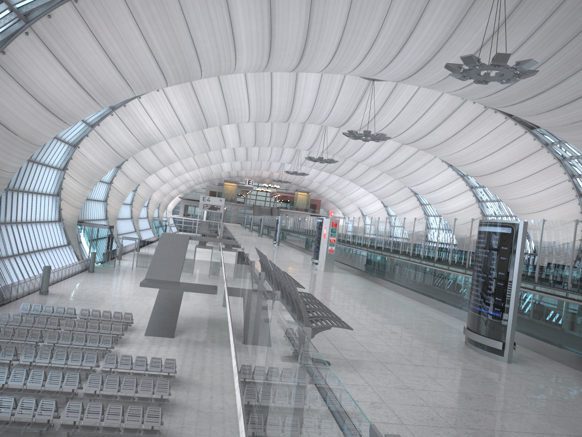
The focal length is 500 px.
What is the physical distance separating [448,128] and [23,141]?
35.2 metres

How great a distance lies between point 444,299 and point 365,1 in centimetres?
1908

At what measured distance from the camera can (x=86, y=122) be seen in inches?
1552

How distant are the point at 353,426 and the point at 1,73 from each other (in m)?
27.5

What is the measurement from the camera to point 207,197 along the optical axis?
3213 centimetres

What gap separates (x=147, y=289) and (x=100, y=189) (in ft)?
74.8

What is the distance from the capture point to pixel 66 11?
22.7 meters

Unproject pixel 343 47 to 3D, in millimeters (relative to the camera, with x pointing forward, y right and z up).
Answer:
(28794, 2971, 9757)

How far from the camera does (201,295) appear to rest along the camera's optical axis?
3986cm

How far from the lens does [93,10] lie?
23.1 metres

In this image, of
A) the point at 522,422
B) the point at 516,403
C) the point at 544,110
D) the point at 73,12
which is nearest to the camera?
the point at 522,422

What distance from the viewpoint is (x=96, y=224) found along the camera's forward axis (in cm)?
5057

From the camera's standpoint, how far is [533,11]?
25474 millimetres

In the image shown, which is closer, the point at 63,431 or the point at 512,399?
the point at 512,399

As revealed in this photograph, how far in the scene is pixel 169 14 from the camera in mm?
24397

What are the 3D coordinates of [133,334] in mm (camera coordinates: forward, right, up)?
(25339, -7901, -5815)

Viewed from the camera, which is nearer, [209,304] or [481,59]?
[481,59]

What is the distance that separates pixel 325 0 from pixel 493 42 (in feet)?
32.1

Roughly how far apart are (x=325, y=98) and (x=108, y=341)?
98.9 feet

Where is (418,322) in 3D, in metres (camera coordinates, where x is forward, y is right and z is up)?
(9.05, 2.29, -1.86)

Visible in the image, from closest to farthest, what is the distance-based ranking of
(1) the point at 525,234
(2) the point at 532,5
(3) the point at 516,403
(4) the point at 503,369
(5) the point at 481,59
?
(3) the point at 516,403 < (4) the point at 503,369 < (1) the point at 525,234 < (2) the point at 532,5 < (5) the point at 481,59

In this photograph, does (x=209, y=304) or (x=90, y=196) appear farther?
(x=90, y=196)

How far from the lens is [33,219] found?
126 ft
